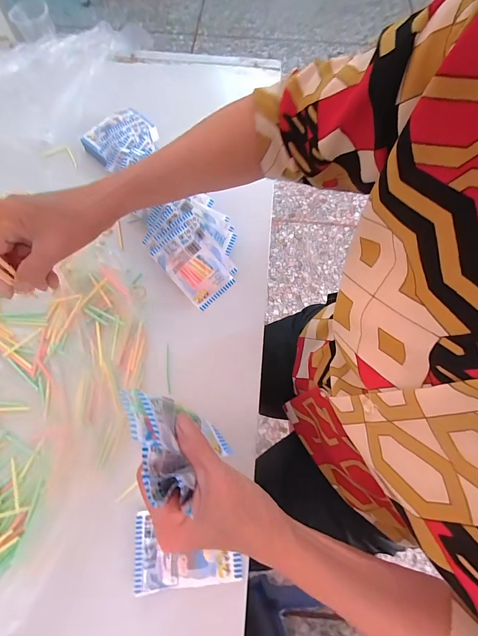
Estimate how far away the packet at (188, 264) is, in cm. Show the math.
Opposite edges: (171, 238), (222, 294)
Physical size ≈ 10.2 cm
Apparent size = √((222 − 171)² + (294 − 238)²) = 76 px
Focal length ≈ 320 px
Distance = focal length × physical size / apparent size = 320 × 10.2 / 76 = 42.9 cm
